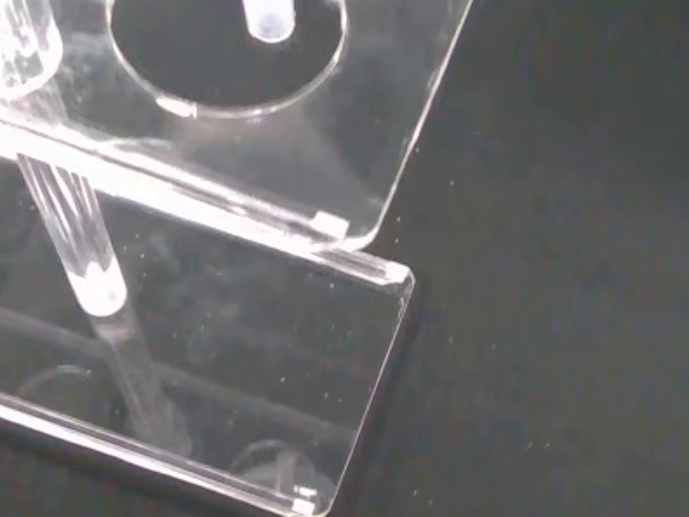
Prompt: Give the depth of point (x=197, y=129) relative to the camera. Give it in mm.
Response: I'd say 200 mm.

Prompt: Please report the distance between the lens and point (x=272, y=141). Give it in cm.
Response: It's about 19.9 cm away.

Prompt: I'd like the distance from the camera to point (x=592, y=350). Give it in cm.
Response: Depth: 37.3 cm.

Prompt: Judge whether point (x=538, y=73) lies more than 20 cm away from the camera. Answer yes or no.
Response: Yes

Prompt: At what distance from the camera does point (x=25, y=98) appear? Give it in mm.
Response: That's 203 mm.

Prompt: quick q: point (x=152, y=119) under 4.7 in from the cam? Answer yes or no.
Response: No

